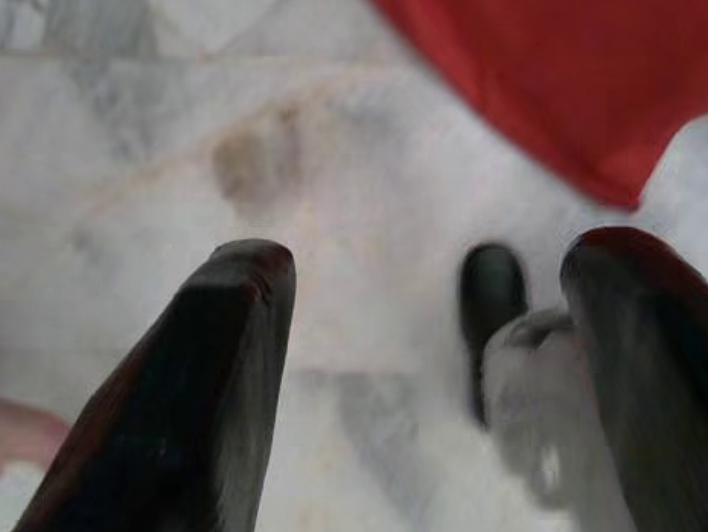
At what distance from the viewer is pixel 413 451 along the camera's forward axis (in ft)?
2.161

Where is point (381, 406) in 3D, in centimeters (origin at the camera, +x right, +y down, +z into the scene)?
(2.9, 14.5, 65.7)

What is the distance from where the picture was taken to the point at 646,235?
0.299ft

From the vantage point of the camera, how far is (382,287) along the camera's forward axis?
25.23 inches

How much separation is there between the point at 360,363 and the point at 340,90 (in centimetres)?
28.2

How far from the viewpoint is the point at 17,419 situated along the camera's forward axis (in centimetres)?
56.5

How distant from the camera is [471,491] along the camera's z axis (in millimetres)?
657

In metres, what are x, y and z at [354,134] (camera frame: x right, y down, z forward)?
(0.000, -0.135, 0.625)

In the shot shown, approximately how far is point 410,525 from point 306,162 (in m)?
0.398

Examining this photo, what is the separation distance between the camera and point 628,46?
0.418m

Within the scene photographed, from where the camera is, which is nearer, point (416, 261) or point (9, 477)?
point (416, 261)

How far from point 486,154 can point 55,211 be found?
0.463m

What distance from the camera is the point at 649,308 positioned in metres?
0.074

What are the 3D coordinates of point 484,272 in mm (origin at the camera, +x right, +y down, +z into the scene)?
(128, 5, 601)

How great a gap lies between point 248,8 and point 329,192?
0.207 m

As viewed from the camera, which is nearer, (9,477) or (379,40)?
(379,40)

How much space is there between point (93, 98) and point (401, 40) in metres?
0.331

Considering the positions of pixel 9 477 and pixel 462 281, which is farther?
pixel 9 477

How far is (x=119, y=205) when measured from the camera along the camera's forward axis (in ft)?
2.195

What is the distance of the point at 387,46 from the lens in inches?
23.98

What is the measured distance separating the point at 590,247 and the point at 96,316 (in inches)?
26.49
